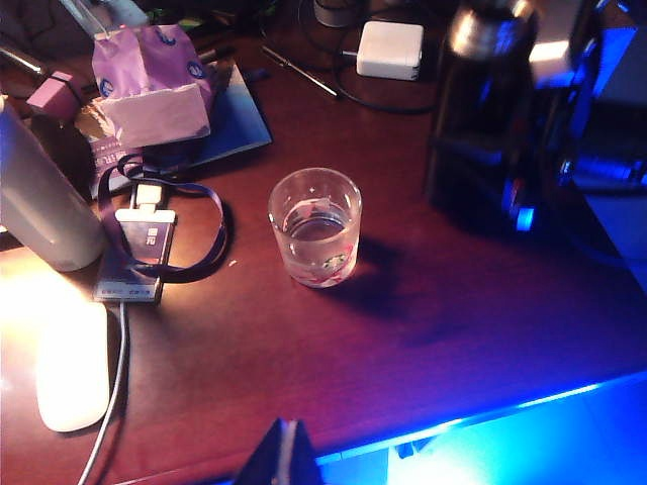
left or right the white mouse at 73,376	left
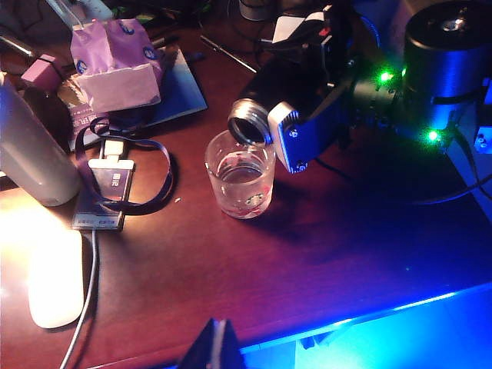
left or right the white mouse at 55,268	left
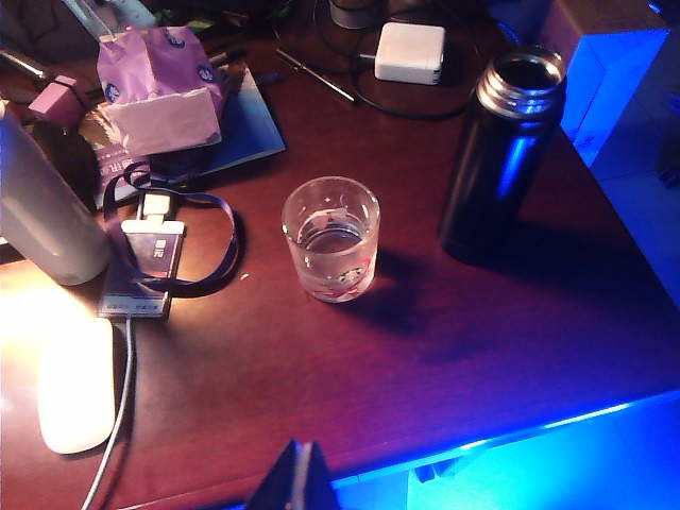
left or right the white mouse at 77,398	left
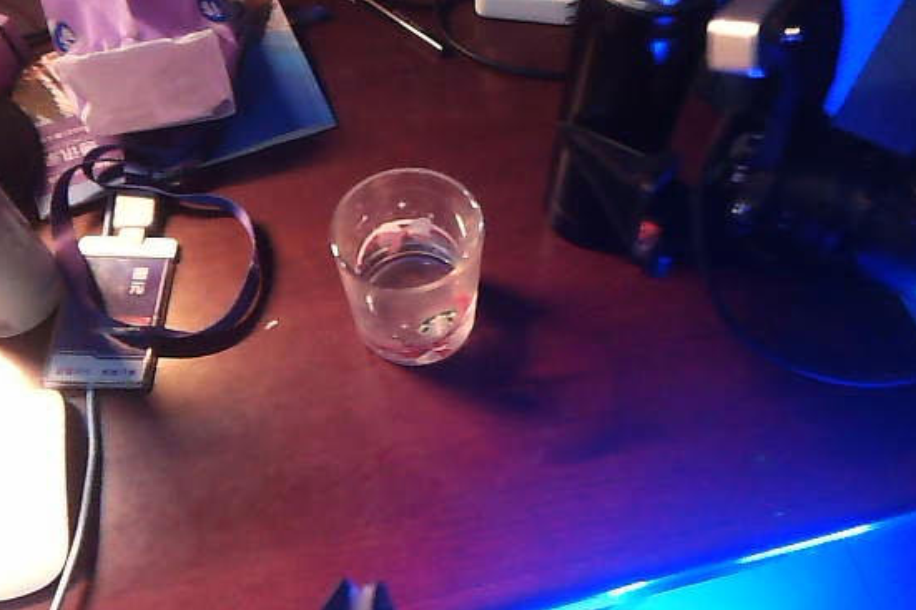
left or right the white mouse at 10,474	left
